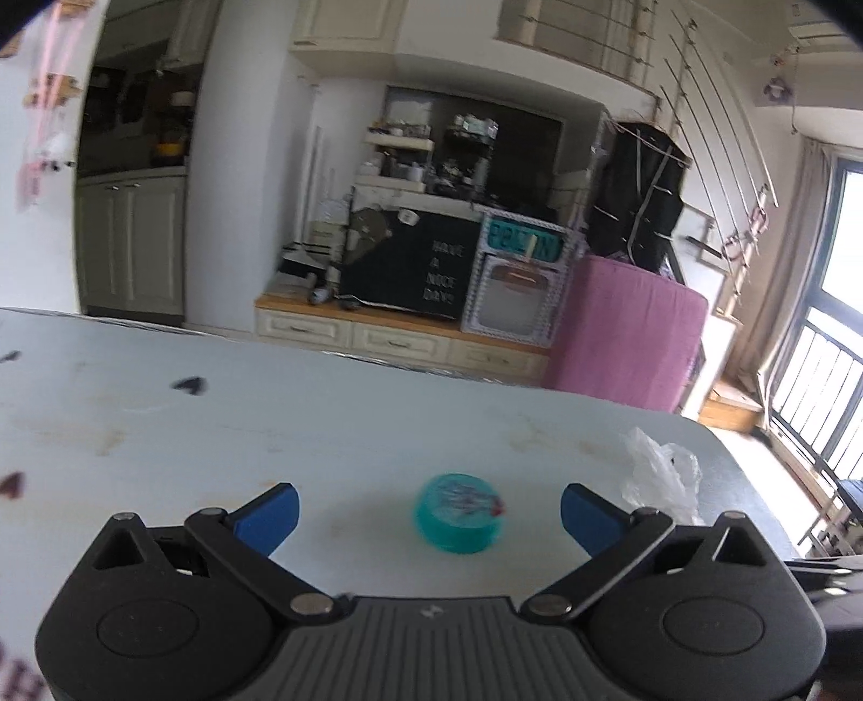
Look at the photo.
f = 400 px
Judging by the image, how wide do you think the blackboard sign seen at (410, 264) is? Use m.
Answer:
0.510 m or so.
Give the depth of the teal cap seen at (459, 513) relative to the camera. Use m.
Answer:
I'd say 0.205 m.
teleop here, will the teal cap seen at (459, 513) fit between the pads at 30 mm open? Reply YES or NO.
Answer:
NO
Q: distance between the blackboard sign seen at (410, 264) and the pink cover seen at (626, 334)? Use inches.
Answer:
roughly 41.1 in
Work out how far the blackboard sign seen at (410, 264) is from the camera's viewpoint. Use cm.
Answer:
The camera is 181.5 cm from the blackboard sign seen at (410, 264).
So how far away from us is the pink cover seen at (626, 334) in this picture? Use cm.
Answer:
It's 164.3 cm away.
